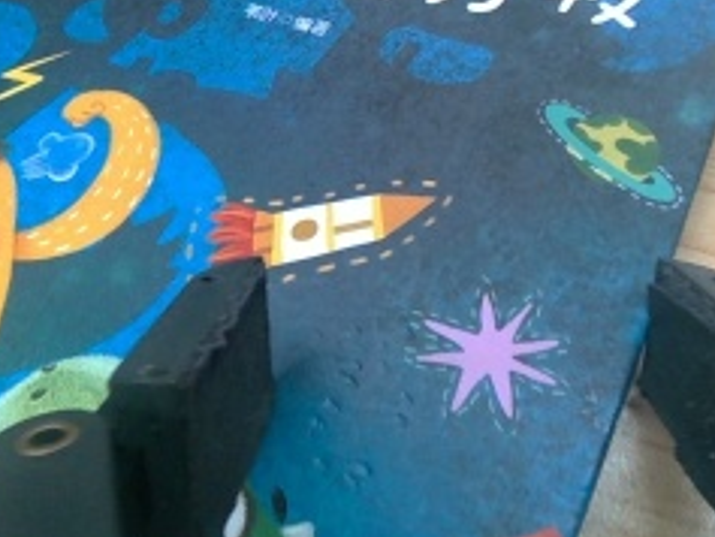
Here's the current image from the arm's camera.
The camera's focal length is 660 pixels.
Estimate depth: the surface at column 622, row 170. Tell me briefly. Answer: Approximately 10.4cm.
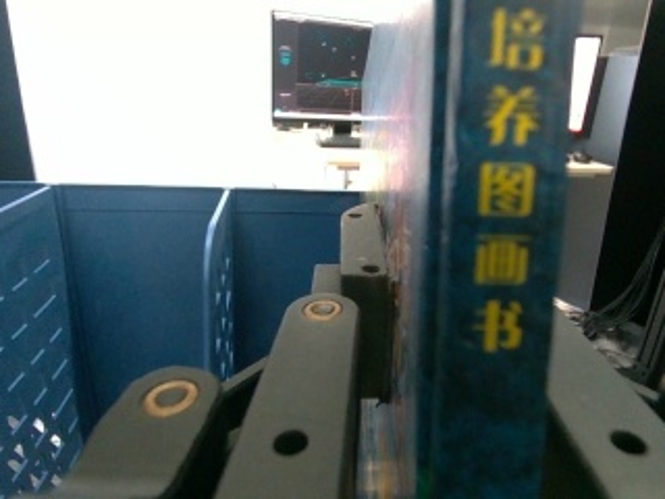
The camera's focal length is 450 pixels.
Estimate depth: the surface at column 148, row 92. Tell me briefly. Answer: Approximately 131.0cm.
